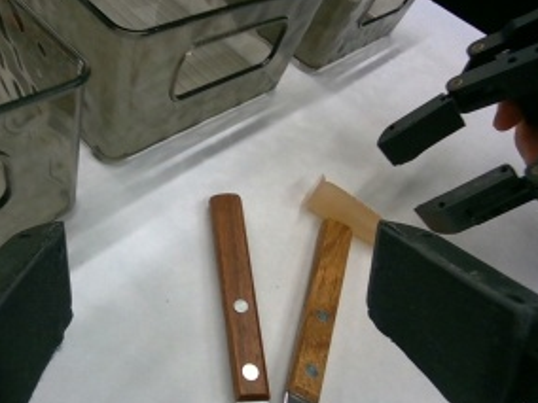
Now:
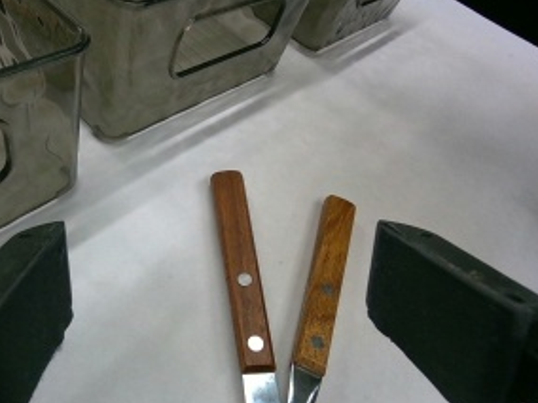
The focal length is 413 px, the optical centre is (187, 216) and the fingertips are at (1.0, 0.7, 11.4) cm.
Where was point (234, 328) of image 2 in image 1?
[229, 355]
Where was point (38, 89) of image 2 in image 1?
[40, 118]
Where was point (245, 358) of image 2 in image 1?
[239, 387]
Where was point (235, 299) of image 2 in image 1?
[231, 327]
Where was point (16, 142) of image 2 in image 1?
[16, 170]
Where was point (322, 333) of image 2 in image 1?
[317, 362]
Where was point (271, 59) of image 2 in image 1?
[273, 78]
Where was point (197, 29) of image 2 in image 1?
[200, 50]
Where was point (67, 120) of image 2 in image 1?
[67, 145]
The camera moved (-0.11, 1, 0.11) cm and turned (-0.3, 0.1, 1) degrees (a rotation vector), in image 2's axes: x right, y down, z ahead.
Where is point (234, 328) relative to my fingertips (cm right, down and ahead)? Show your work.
Match in image 1: (229, 355)
Lens distortion: small
Corrected for the turn = (229, 355) rotated by (0.3, -0.1, -1) degrees = (231, 352)
Shift in y = 352 - 328 = 24 px
Pixels from centre = 352 - 216 = 136 px
Depth = (focal length * move down - pixels from centre * move ahead) / shift = (413 * 1 - 136 * 0.11) / 24 = (413 - 14.96) / 24 = 398.04 / 24 = 16.6 cm
Right of the camera = (x - centre x) * depth / focal length = (234 - 187) * 16.6 / 413 = 1.9 cm
Down from the camera = (y - centre y) * depth / focal length = (328 - 216) * 16.6 / 413 = 4.5 cm
From the fingertips = (right, down, depth) - fingertips = (1.9, 4.5, 16.6) - (1.0, 0.7, 11.4) = (0.9, 3.8, 5.2) cm
Is that point where the fingertips would close? no
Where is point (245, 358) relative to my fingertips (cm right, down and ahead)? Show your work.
Match in image 1: (239, 387)
Lens distortion: small
Corrected for the turn = (239, 387) rotated by (0.3, -0.1, -1) degrees = (241, 384)
Shift in y = 384 - 358 = 26 px
Pixels from centre = 384 - 216 = 168 px
Depth = (focal length * move down - pixels from centre * move ahead) / shift = (413 * 1 - 168 * 0.11) / 26 = (413 - 18.48) / 26 = 394.52 / 26 = 15.2 cm
Right of the camera = (x - centre x) * depth / focal length = (245 - 187) * 15.2 / 413 = 2.1 cm
Down from the camera = (y - centre y) * depth / focal length = (358 - 216) * 15.2 / 413 = 5.2 cm
From the fingertips = (right, down, depth) - fingertips = (2.1, 5.2, 15.2) - (1.0, 0.7, 11.4) = (1.1, 4.5, 3.8) cm
Is that point where the fingertips would close? no
